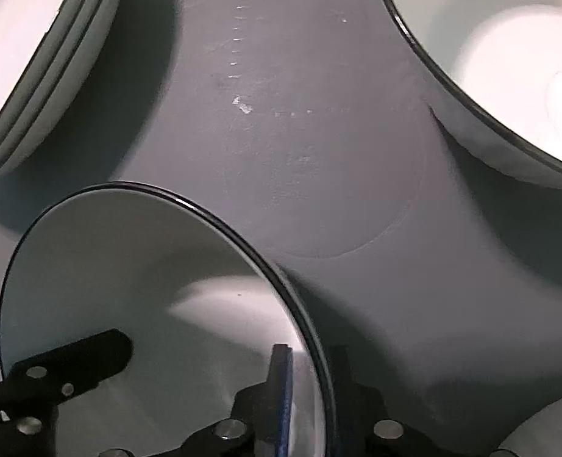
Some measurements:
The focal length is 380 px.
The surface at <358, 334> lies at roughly 144 mm from the camera.
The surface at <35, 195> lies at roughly 194 mm from the camera.
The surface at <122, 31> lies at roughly 184 mm from the camera.
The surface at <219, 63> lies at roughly 166 mm from the camera.
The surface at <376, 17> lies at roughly 148 mm from the camera.
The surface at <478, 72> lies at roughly 129 mm from the camera.
